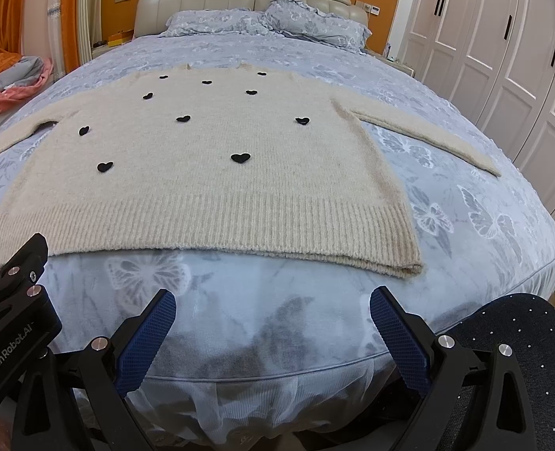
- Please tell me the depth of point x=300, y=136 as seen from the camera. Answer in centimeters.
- Close to 31.3 cm.
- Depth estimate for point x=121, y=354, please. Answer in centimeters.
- The camera is 6.0 cm from point x=121, y=354.
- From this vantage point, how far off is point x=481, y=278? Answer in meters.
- 0.199 m or so.
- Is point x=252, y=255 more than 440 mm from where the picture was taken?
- no
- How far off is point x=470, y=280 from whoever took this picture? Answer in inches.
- I'd say 7.7 in.
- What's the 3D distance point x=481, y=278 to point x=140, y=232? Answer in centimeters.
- About 35.0 cm apart.
